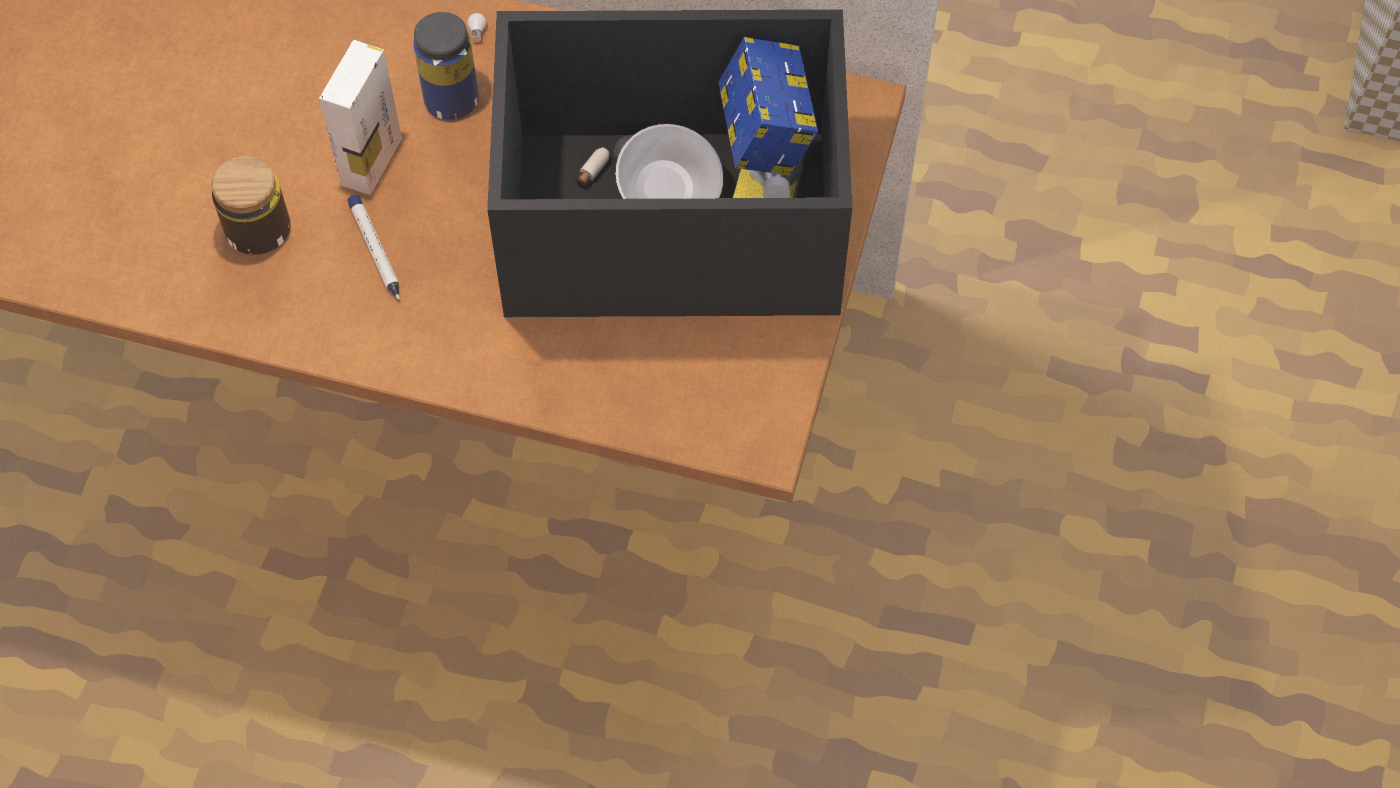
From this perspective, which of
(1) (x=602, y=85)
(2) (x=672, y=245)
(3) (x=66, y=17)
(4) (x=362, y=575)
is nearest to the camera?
(2) (x=672, y=245)

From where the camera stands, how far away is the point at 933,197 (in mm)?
3363

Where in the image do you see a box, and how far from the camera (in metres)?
(361, 117), 2.441 metres

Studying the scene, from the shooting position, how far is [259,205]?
2.433 metres

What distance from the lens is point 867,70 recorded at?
2.812 meters

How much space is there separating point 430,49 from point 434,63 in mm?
20

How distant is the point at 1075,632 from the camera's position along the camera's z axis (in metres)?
3.022

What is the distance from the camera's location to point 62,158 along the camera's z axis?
2.575m

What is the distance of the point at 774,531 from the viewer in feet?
10.154

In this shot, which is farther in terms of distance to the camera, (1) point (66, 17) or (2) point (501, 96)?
(1) point (66, 17)

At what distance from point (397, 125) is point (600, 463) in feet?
2.456

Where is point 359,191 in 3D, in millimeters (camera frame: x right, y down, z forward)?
(-397, -236, 2552)

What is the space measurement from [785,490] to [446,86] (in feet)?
2.046

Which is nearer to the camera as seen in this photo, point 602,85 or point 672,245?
point 672,245

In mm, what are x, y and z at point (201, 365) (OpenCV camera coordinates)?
(-733, -42, 3222)

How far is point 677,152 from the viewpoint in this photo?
2542 mm

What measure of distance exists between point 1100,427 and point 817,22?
3.292 ft

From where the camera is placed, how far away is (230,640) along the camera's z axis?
301.6 cm
